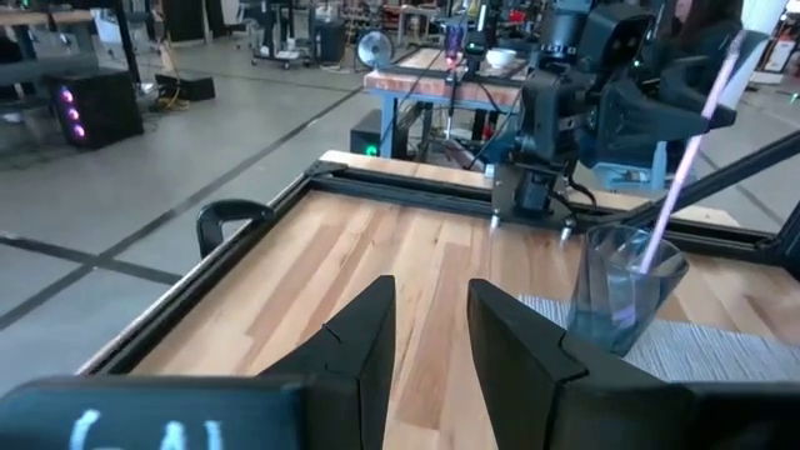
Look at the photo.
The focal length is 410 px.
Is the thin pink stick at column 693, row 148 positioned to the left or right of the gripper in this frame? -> Right
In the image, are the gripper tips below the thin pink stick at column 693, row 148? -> Yes
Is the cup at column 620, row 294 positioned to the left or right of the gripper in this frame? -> Right
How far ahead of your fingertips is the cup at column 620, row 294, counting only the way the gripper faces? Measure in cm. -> About 23.0 centimetres
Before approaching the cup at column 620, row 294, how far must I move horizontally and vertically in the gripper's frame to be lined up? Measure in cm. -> 18.8 centimetres right; 12.7 centimetres down
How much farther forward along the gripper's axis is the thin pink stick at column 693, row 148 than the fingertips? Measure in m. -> About 0.175 metres
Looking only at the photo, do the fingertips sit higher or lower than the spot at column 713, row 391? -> Higher
